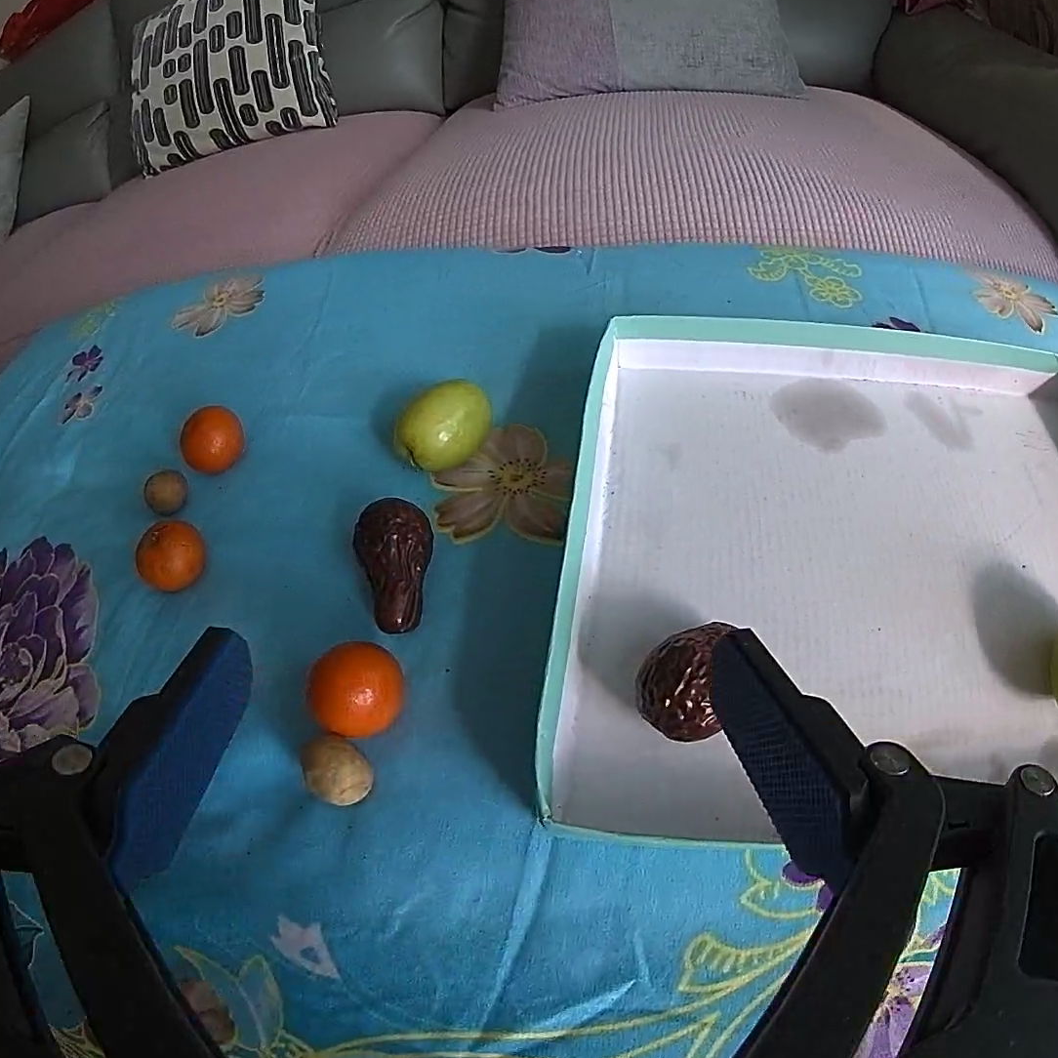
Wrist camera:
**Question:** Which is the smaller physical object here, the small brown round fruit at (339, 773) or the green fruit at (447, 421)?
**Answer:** The small brown round fruit

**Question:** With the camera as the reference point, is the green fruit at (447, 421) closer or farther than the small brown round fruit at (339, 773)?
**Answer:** Farther

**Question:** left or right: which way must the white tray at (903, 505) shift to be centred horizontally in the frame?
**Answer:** Left

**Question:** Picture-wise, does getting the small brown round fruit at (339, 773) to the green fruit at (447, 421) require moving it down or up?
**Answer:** Up

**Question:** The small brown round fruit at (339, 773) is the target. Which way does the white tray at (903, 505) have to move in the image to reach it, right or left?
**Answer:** Left

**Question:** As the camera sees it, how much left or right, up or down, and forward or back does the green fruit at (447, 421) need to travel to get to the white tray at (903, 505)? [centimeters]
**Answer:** Right by 20.1cm; down by 3.8cm; back by 5.7cm

